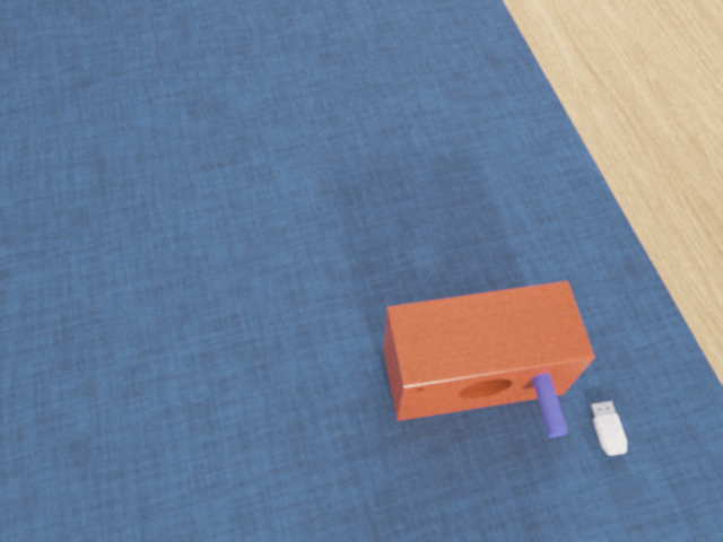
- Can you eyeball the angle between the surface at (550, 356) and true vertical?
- 90°
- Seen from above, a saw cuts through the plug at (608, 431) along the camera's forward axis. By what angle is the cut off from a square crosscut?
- 81°
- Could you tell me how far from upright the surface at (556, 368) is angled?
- 1°
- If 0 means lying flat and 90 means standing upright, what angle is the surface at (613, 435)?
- 0°
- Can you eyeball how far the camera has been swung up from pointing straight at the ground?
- 29°
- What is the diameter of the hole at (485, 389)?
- 34 mm
